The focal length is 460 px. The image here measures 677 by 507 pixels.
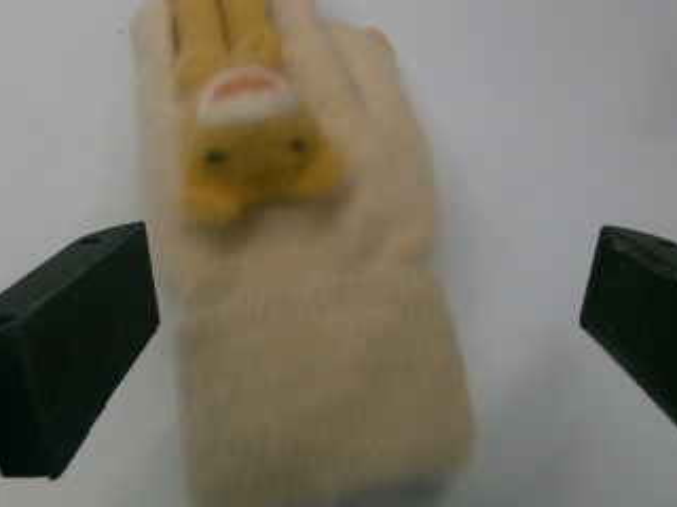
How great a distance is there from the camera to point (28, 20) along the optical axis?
8.14 inches

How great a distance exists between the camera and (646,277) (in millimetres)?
73

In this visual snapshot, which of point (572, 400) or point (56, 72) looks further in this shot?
point (56, 72)

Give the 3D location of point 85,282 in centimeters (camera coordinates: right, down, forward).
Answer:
(-3.8, 0.4, 6.9)

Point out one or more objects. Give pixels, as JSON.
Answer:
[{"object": "glove", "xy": [316, 317]}]

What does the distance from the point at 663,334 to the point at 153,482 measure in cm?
13.8

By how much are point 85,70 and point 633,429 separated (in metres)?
0.25

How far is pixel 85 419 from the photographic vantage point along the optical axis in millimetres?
68

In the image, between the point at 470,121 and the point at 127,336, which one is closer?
the point at 127,336

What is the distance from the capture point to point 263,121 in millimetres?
134

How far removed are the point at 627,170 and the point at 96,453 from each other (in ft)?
0.69

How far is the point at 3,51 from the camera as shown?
20.0cm

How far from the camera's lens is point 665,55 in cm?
19.8

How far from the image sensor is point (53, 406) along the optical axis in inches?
2.43

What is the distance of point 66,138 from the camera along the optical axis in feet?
0.60

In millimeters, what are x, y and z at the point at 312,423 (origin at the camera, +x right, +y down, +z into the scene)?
(-7, 47, 126)

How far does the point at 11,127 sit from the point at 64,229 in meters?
0.06

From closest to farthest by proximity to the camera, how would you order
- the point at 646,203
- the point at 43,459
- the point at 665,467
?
the point at 43,459 → the point at 665,467 → the point at 646,203
